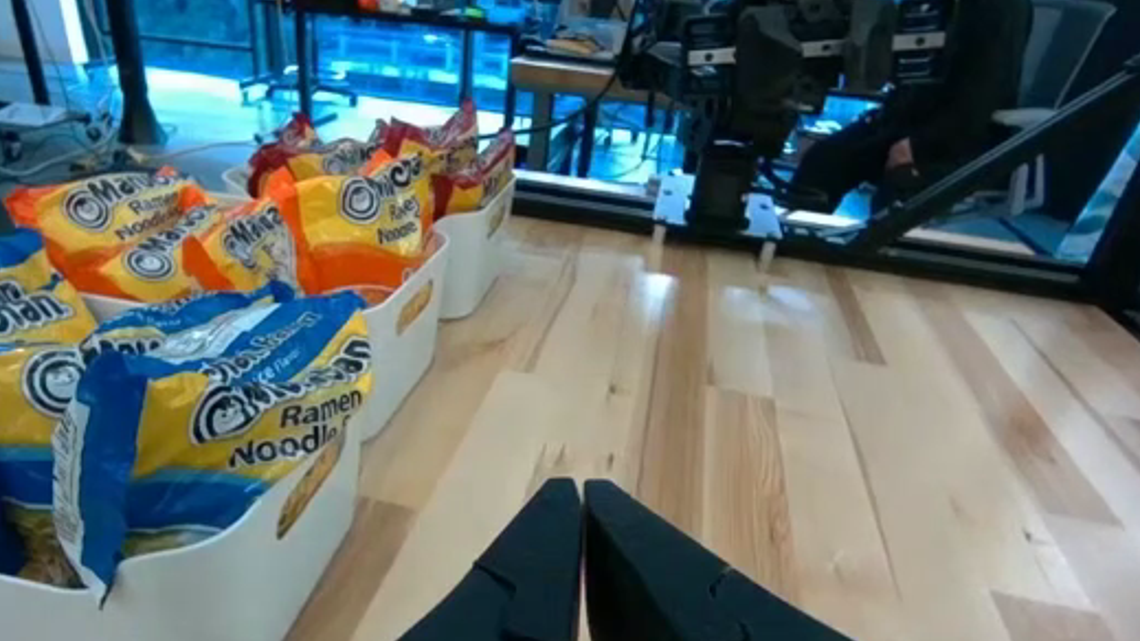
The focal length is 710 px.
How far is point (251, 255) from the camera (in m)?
0.361
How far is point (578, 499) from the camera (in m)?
0.097
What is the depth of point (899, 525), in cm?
36.0
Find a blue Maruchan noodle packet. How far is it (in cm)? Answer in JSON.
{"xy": [196, 418], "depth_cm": 18.9}
